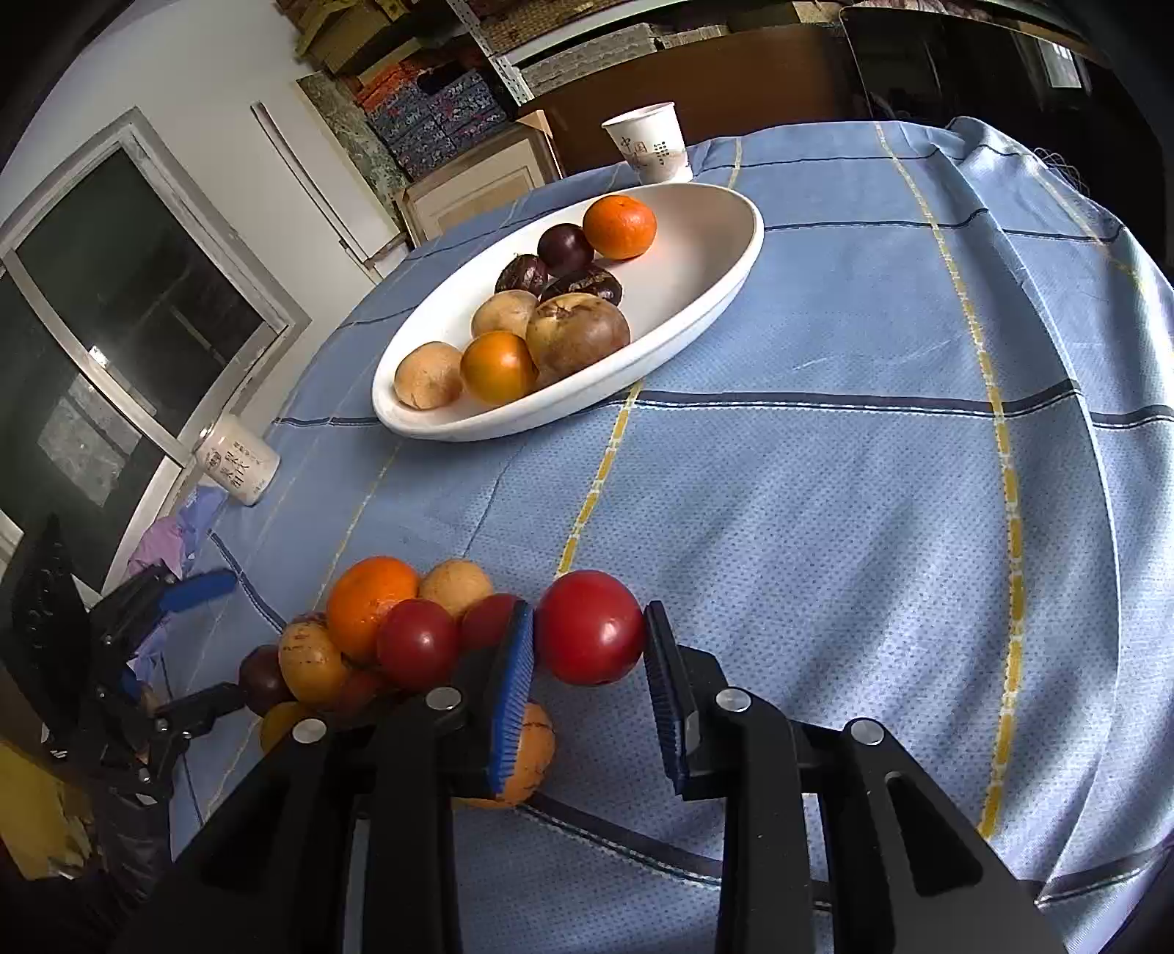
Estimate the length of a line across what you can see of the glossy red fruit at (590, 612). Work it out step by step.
Physical span ≈ 3.1 cm
Edges: (590, 569), (590, 686)
Span in pixels = 686 - 569 = 117 px
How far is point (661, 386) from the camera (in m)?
0.193
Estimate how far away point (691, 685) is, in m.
0.084
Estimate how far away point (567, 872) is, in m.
0.100
